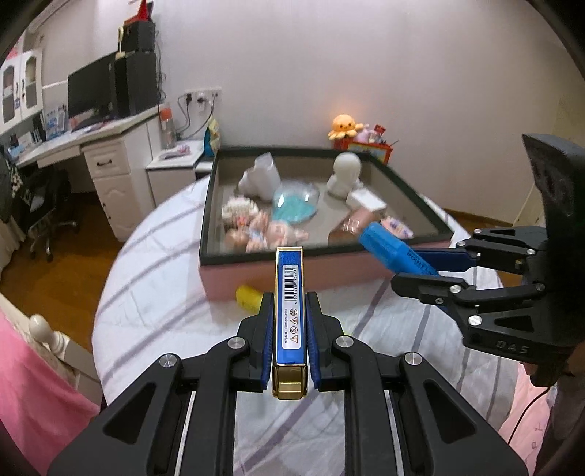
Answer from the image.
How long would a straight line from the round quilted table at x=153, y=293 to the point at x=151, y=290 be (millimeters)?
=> about 4 mm
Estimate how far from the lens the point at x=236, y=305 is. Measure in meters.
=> about 0.193 m
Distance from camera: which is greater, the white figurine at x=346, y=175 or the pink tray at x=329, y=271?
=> the white figurine
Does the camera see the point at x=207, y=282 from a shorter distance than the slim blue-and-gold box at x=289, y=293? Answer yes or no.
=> no
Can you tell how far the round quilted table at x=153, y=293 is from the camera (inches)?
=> about 7.4 in
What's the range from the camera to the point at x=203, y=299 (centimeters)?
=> about 19.2 cm
